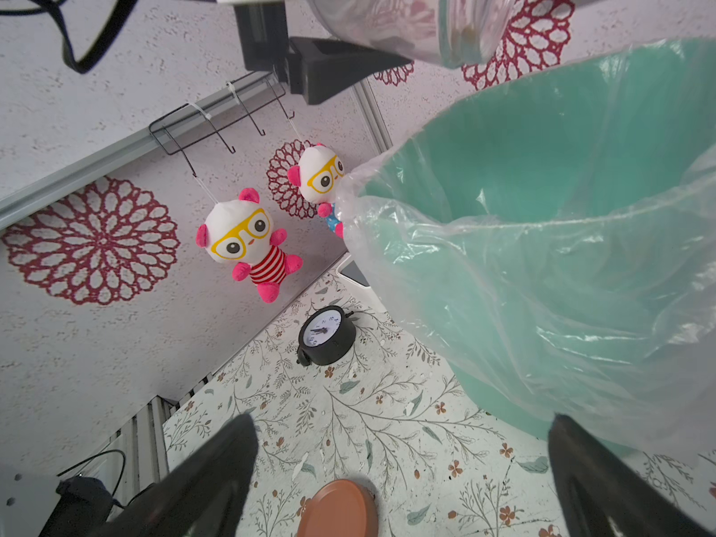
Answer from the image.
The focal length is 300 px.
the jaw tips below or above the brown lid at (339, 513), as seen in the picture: Above
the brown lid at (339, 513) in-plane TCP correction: Left 6.6 centimeters, down 26.1 centimeters
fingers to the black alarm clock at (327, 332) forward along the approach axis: 32.7 centimeters
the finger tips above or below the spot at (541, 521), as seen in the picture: Above
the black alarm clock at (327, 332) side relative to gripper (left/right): Left
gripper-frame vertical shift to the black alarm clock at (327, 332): Down 22.5 centimeters
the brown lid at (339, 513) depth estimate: 30.5 centimeters
